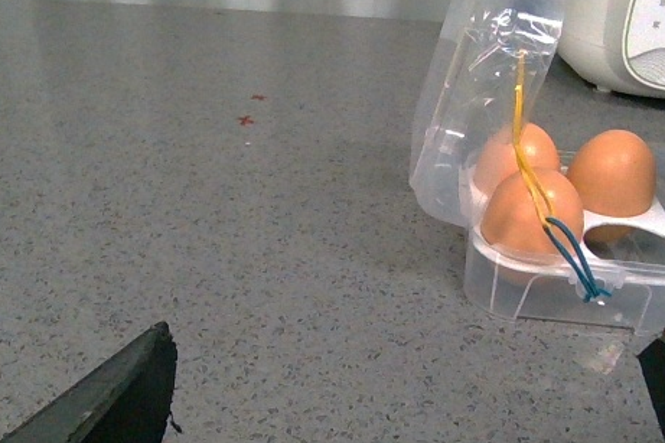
how far away is the egg at (511, 228) from the camera in this shot
I need it in cm.
Answer:
23.4 centimeters
is the egg at (511, 228) left of the jaws
Answer:
No
